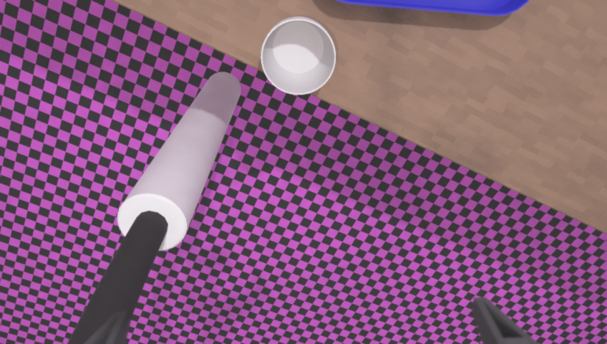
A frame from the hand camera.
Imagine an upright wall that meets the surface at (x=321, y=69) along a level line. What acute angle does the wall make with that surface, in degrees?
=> 14°
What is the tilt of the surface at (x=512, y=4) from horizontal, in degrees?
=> 89°
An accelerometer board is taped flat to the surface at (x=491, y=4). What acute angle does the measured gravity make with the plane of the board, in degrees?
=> 90°
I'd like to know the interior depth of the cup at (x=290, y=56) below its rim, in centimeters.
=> 5.3 cm
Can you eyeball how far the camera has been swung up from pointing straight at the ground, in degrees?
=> 27°
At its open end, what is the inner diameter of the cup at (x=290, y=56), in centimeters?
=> 7.2 cm
